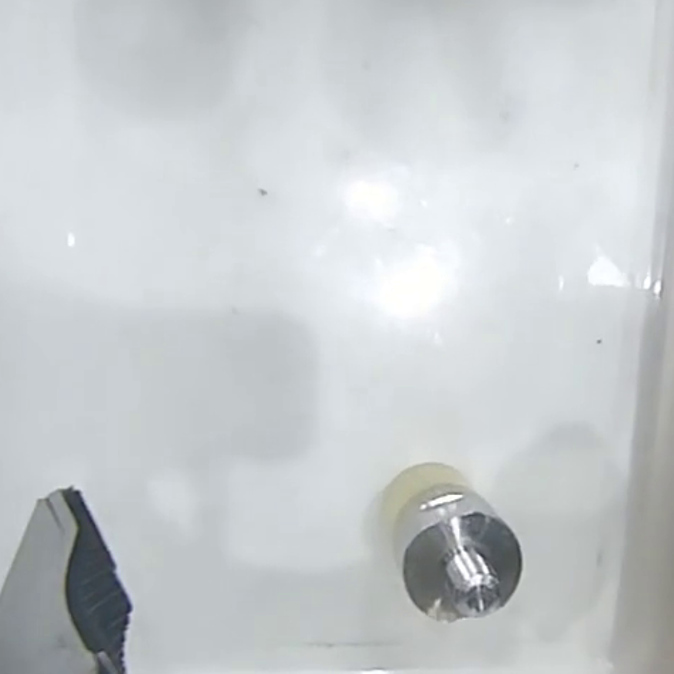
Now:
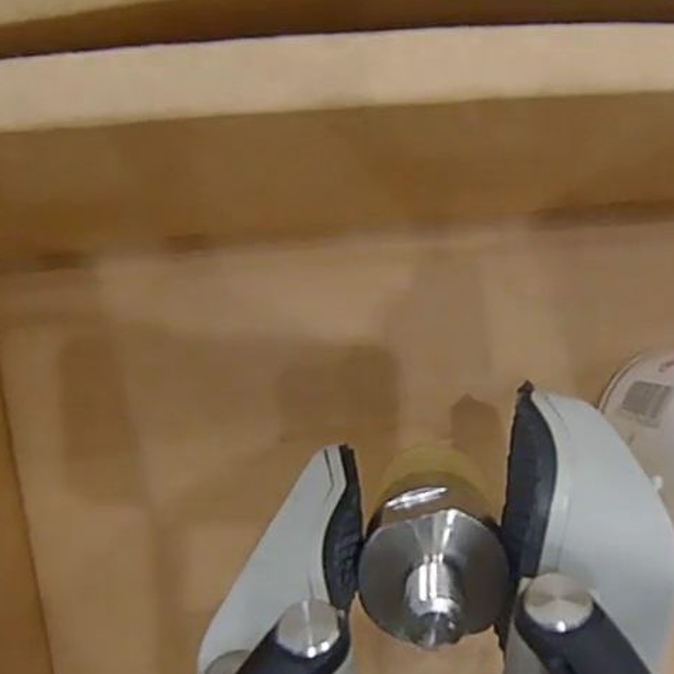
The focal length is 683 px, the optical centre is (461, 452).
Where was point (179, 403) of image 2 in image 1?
out of view
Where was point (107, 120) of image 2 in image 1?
out of view
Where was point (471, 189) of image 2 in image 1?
out of view
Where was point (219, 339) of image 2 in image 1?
out of view
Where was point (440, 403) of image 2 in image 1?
out of view
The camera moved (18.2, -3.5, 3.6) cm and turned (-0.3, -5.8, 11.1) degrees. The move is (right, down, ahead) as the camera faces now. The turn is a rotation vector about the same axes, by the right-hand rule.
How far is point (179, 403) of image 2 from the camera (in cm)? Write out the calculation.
Match in image 1: out of view, so can't triangulate
Estimated depth ≈ 14.5 cm
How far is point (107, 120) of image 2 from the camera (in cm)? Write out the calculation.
Match in image 1: out of view, so can't triangulate
Estimated depth ≈ 7.8 cm
